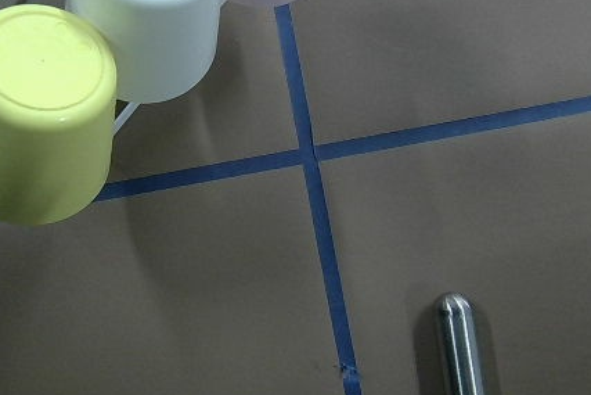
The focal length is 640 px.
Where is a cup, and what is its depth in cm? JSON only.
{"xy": [29, 137], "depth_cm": 24.3}
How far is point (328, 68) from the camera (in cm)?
40.0
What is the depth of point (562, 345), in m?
0.39
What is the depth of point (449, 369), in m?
0.38
